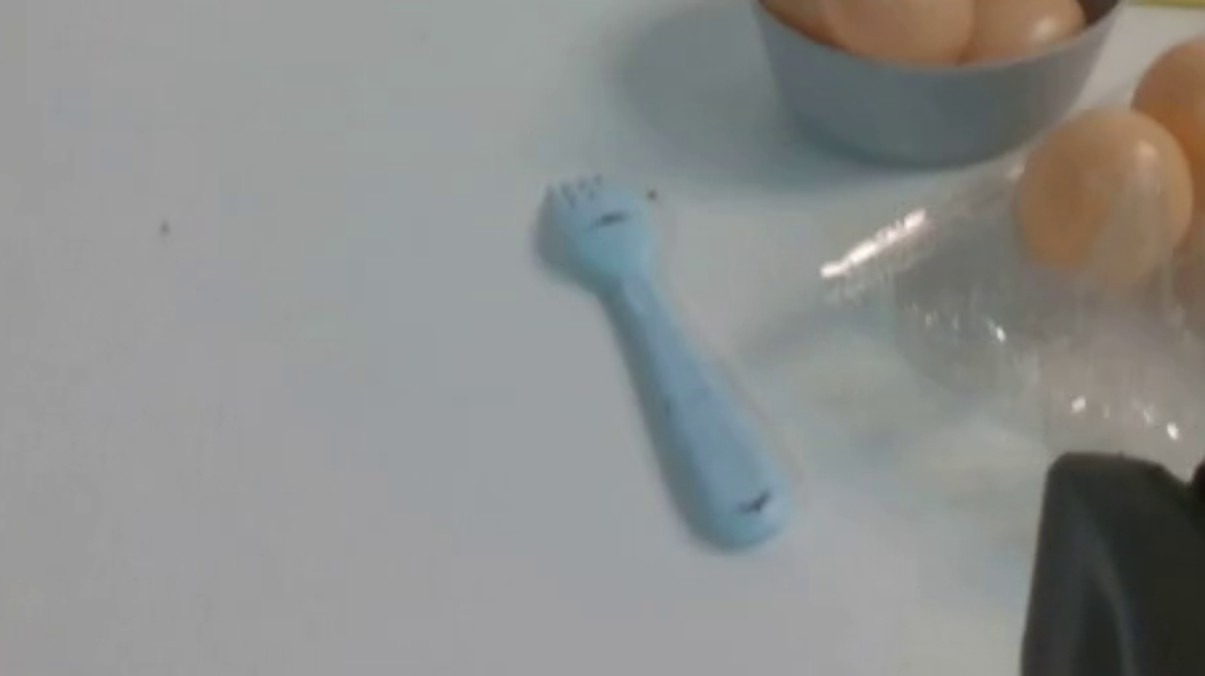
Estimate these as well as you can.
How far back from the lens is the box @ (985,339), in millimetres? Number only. 442
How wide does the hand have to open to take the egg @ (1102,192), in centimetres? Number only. 4.2
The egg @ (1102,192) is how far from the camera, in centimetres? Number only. 40.9
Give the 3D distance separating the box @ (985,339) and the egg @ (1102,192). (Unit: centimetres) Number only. 5.5
